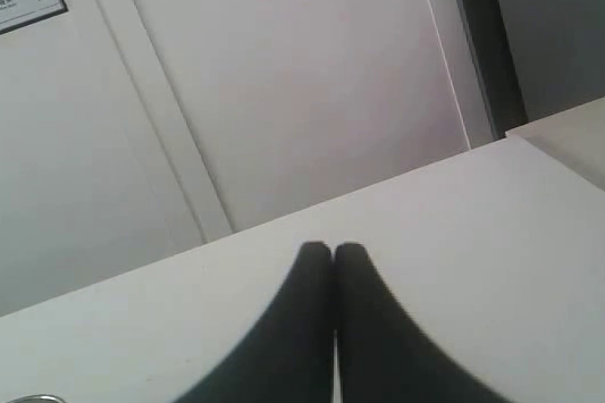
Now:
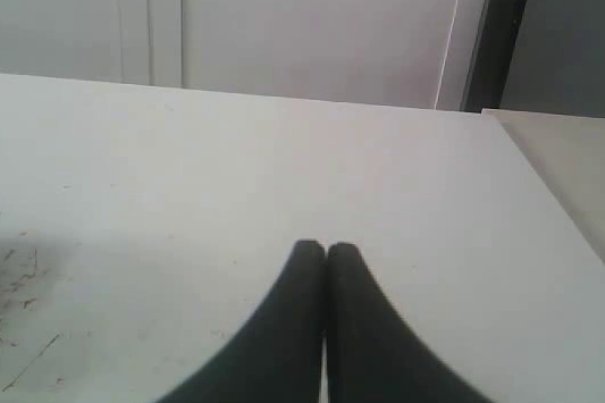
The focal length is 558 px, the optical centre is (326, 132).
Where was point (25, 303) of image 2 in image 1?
out of view
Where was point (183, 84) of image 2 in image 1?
[230, 227]
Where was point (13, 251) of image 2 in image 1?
out of view
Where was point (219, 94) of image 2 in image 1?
[263, 224]
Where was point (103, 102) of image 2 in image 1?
[164, 277]
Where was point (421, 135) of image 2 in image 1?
[460, 182]
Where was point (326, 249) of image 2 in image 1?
on the gripper
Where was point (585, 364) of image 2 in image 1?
out of view
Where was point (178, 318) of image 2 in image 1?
out of view
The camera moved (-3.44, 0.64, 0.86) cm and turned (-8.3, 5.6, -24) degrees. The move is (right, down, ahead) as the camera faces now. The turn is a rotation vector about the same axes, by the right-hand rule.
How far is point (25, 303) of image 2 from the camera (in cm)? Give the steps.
In image 1: out of view, so can't triangulate
Estimated depth ≈ 36.4 cm
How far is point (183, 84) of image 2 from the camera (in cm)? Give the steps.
In image 1: (230, 227)
Lens distortion: small
Without the rotation = (230, 227) rotated by (8.3, -5.6, 24) degrees = (161, 90)
Disparity in x = 161 - 183 = -22 px
Pixels from centre = 161 - 326 = -165 px
Depth = (focal length · move right - pixels from centre · move ahead) / disparity = (558 · (-3.44) - (-165) · 0.86) / (-22) = (-1919.52 - (-141.9)) / (-22) = -1777.62 / (-22) = 80.8 cm
